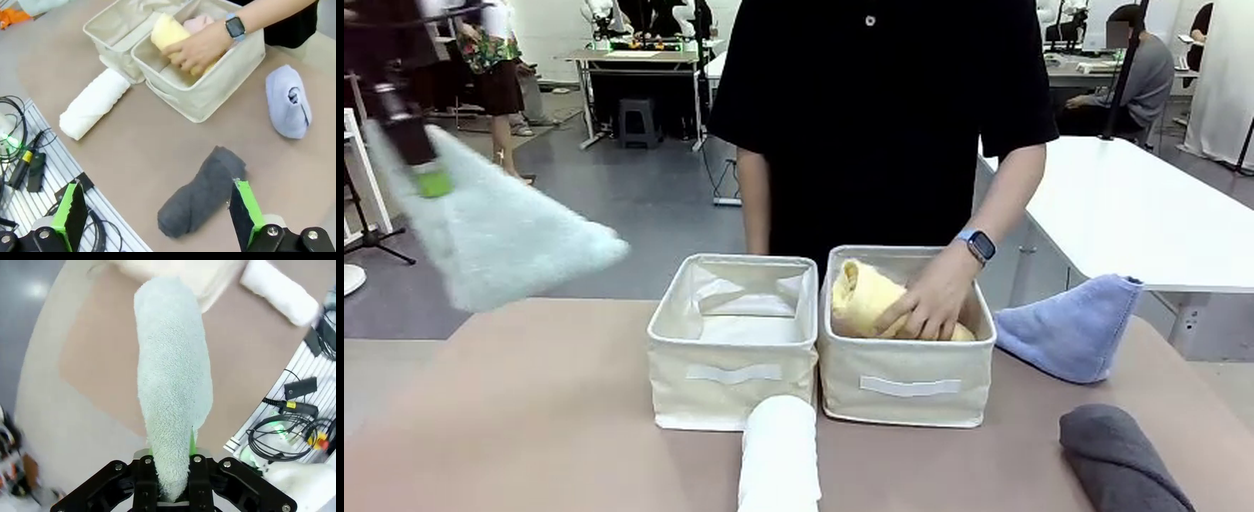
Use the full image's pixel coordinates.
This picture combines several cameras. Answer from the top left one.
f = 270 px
Q: wondering how long the dark grey roll at pixel [201, 192] is
Measure in m. Number only.
A: 0.210
Q: Tell me the distance from the viewpoint to the dark grey roll at pixel [201, 192]. Measure in m. Number only.
A: 0.493
